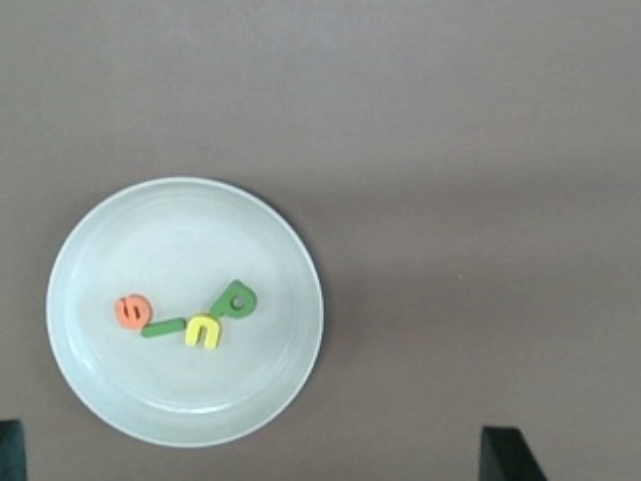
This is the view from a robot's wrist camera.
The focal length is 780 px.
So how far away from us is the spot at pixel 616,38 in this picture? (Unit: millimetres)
539 mm

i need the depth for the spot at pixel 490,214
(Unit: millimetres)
566 mm

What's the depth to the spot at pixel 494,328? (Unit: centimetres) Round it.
58 cm

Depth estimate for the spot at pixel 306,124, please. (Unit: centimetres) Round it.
55 cm

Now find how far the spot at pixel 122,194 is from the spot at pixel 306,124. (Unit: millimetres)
139 mm

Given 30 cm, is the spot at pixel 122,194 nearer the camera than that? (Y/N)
N

